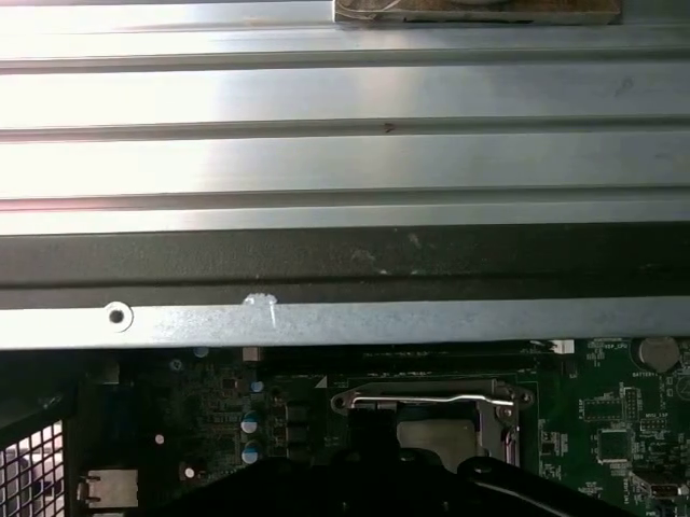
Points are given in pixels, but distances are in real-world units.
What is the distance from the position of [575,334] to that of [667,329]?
15mm

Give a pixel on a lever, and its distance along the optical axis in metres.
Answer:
[453,397], 0.212 metres

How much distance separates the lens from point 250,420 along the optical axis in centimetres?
20.8

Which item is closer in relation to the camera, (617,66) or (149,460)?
(149,460)

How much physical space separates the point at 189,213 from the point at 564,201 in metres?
0.214

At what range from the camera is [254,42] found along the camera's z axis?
24.4 cm

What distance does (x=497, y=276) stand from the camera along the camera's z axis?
0.068 metres

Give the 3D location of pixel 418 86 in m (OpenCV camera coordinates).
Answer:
(0.044, -0.101, 0.243)

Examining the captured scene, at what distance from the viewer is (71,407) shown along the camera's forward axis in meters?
0.182

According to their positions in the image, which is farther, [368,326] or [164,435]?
[164,435]

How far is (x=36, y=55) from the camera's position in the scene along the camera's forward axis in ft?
0.795

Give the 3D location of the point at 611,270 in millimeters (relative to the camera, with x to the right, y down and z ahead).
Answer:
(44, 1, 69)

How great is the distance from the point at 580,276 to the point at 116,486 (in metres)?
0.205

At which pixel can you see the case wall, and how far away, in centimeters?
(345, 270), 6.8 centimeters

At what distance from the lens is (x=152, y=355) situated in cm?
21.6

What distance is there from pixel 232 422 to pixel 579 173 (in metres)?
0.234

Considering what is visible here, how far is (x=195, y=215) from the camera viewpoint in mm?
242

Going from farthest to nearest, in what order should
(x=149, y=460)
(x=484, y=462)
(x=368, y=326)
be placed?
(x=149, y=460), (x=484, y=462), (x=368, y=326)

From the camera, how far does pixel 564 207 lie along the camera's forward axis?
24.2 cm
